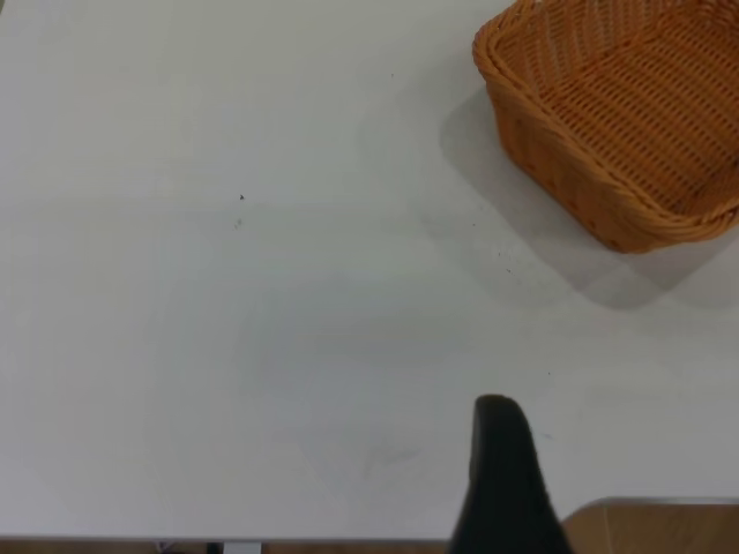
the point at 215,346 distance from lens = 45.0 cm
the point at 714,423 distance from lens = 44.1 cm
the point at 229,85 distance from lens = 54.9 cm
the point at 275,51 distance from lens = 56.7 cm
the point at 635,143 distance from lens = 52.7 cm
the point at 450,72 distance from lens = 56.5 cm
